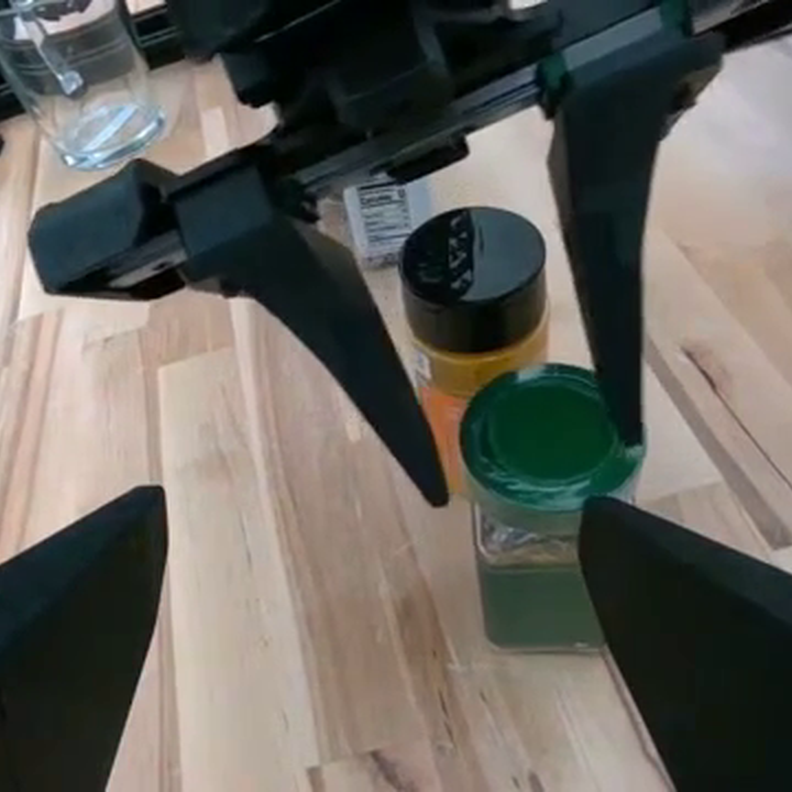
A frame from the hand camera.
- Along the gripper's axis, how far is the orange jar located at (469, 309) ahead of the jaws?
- That'd be 9.3 centimetres.
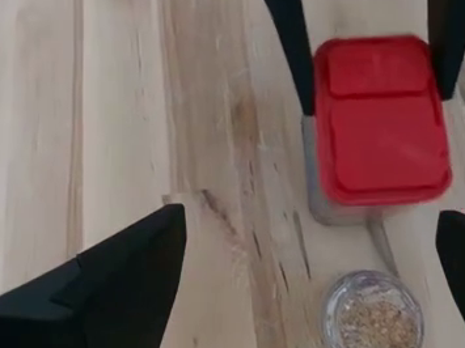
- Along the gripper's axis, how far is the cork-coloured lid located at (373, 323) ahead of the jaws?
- That'd be 3.0 centimetres.
